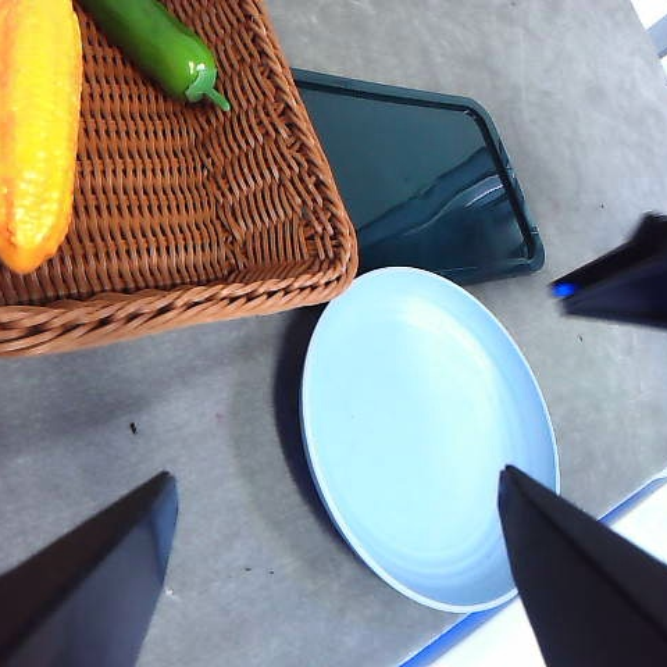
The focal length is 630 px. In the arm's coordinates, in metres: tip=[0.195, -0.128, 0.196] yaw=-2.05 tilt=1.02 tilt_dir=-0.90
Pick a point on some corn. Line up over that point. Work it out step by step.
Corn: pixel (18, 117)
Where the gripper would land: (97, 601)
Error right in the image: about -0.078 m
Error up in the image: about 0.158 m
Image right, in the arm's axes = (cos(yaw), sin(yaw)) = (cos(-2.05), sin(-2.05)) = (-0.461, -0.887)
Image up, in the arm's axes = (-sin(yaw), cos(yaw)) = (0.887, -0.461)
Move = error right * image right + error up * image up = -0.078 * (-0.461, -0.887) + 0.158 * (0.887, -0.461) = (0.176, -0.004) m
Target = tip + move = (0.195, -0.128) + (0.176, -0.004) = (0.371, -0.132) m
Distance to move = sqrt(0.176^2 + (-0.004)^2) = 0.176 m
Lined up before moving (within 0.02 m)? 0.176 >= 0.02, so no
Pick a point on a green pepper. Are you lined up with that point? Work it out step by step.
Green pepper: pixel (156, 47)
Where the gripper would land: (97, 601)
Error right in the image: about -0.033 m, ignoring height (the point only appears right of the landing spot because of the viewpoint)
Error up in the image: about 0.250 m
Image right, in the arm's axes = (cos(yaw), sin(yaw)) = (cos(-2.05), sin(-2.05)) = (-0.461, -0.887)
Image up, in the arm's axes = (-sin(yaw), cos(yaw)) = (0.887, -0.461)
Move = error right * image right + error up * image up = -0.033 * (-0.461, -0.887) + 0.250 * (0.887, -0.461) = (0.237, -0.086) m
Target = tip + move = (0.195, -0.128) + (0.237, -0.086) = (0.432, -0.214) m
Distance to move = sqrt(0.237^2 + (-0.086)^2) = 0.252 m
Lined up (within 0.02 m)? 0.252 >= 0.02, so no
